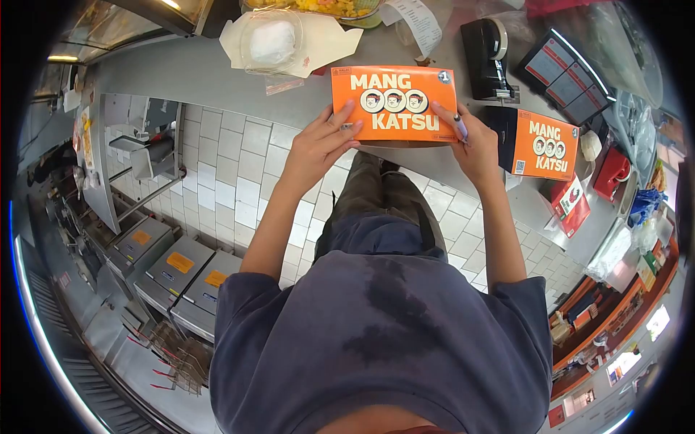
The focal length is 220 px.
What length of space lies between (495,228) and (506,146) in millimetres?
143

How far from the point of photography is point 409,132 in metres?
0.279

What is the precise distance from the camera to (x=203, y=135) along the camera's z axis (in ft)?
4.252

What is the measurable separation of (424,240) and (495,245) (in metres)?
0.163

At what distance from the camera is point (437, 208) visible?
138.0 centimetres

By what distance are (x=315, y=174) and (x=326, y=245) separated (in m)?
0.278

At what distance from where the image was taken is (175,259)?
1362mm

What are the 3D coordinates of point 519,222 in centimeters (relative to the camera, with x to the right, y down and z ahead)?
(43.5, 2.6, 46.5)

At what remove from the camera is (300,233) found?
163.7 centimetres

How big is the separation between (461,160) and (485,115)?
188 mm

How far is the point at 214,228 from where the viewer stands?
5.649 feet

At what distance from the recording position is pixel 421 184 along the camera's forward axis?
1.349 metres

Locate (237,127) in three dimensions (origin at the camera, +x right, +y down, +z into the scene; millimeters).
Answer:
(-761, -561, 1251)

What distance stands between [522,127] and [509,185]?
19.9 centimetres

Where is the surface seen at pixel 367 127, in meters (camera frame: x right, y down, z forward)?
(0.019, -0.115, 0.289)

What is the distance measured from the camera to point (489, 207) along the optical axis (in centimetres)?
28.9

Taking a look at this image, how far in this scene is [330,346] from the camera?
0.611ft

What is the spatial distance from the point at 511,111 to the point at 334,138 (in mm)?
290
